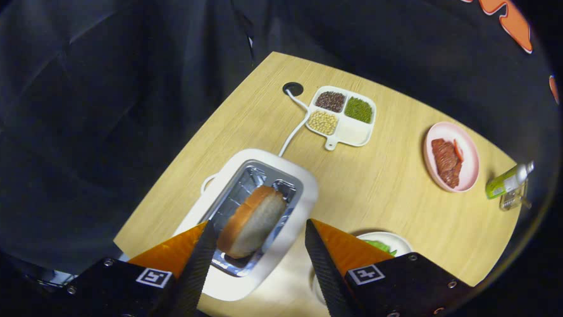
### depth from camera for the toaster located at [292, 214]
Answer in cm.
~22.0 cm

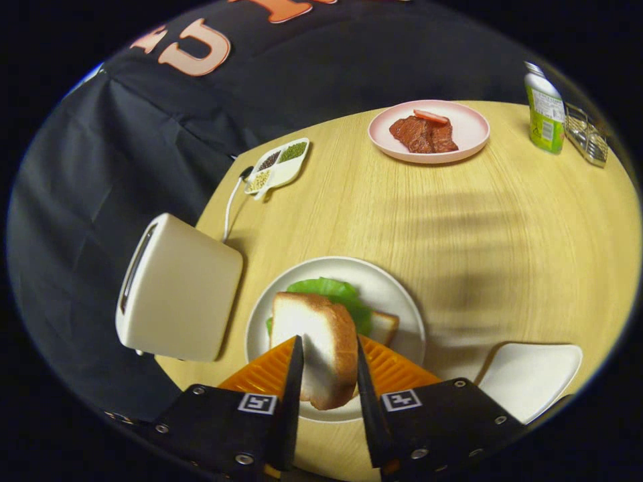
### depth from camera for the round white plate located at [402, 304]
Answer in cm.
~18.0 cm

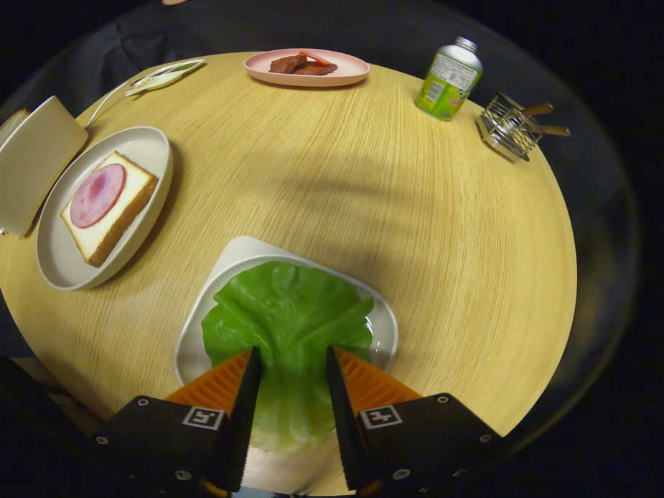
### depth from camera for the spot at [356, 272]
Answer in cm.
~17.3 cm

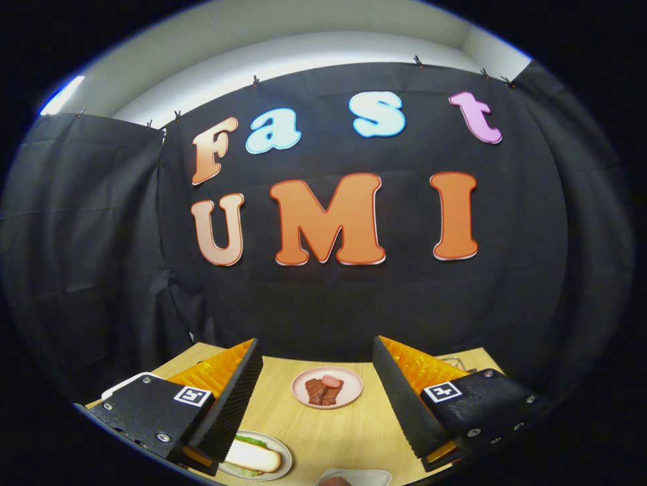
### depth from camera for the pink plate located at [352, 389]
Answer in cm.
~48.2 cm

